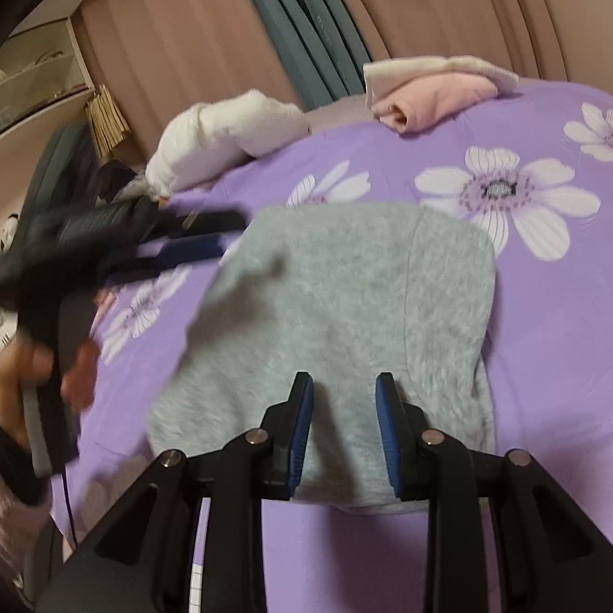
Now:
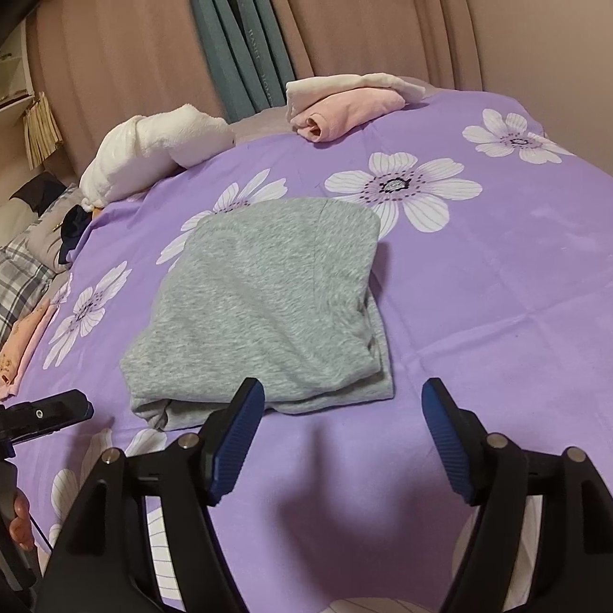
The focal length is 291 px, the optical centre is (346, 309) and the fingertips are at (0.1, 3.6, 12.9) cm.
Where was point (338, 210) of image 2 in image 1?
[441, 224]
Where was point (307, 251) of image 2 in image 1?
[398, 278]
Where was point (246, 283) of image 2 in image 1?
[306, 307]
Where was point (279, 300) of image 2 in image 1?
[352, 341]
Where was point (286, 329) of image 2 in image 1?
[359, 389]
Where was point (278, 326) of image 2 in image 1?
[347, 381]
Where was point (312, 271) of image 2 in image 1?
[402, 310]
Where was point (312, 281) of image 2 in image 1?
[402, 325]
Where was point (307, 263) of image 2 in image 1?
[396, 296]
